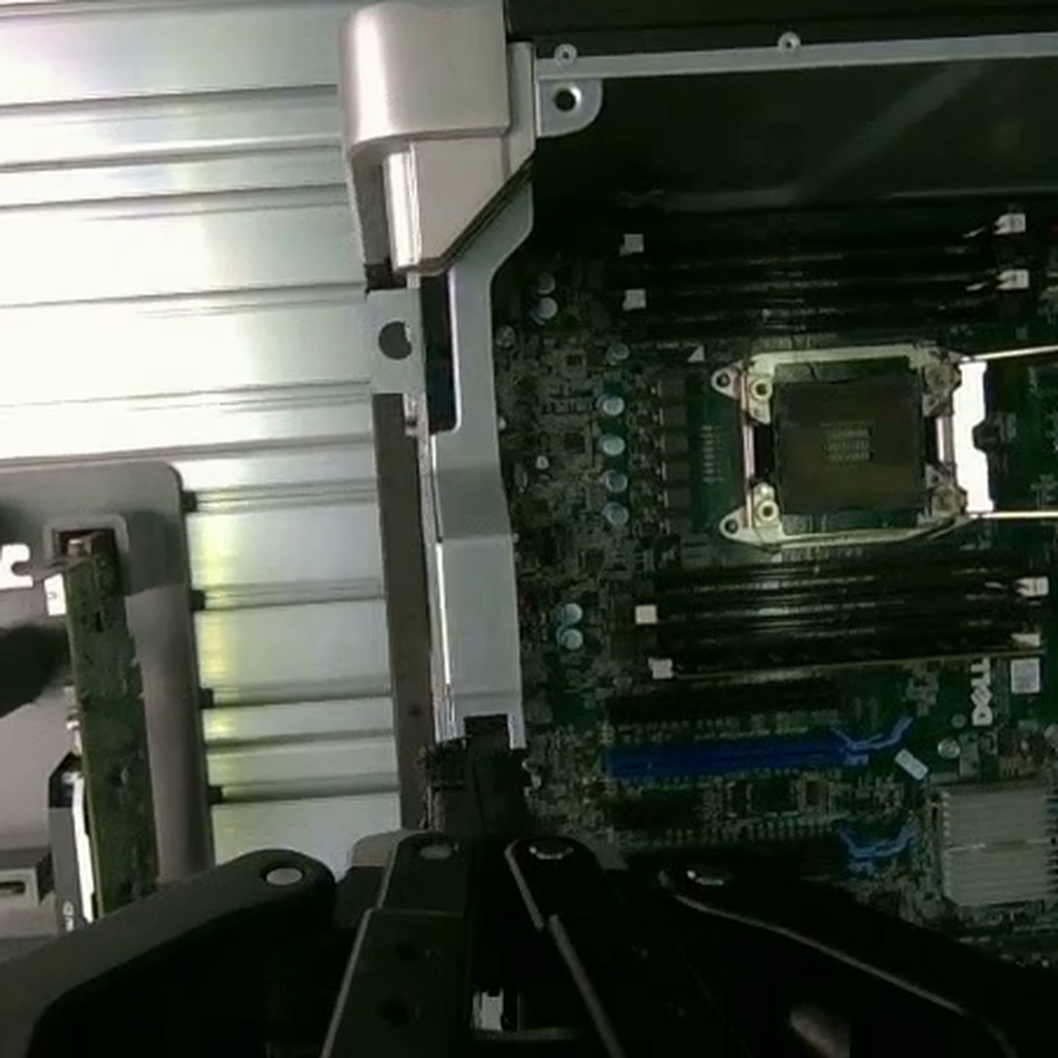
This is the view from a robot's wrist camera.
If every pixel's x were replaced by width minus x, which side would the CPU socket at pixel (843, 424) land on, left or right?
Left
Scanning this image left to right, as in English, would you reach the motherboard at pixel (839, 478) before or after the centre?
After
